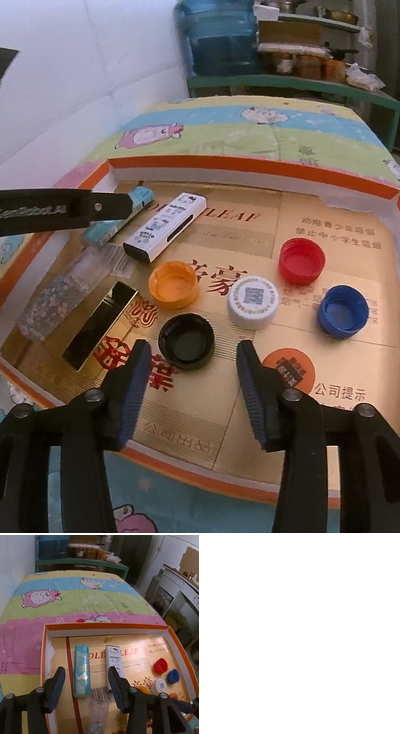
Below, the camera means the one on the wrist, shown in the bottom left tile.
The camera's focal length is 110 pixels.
Question: Need to know the nearer one: the orange-rimmed tray at [106, 626] or the teal lighter at [82, 671].
a. the teal lighter
b. the orange-rimmed tray
Answer: a.

Question: Let's figure out how wide the teal lighter at [82, 671] is.
a. 1.6 inches
b. 0.9 inches
Answer: b.

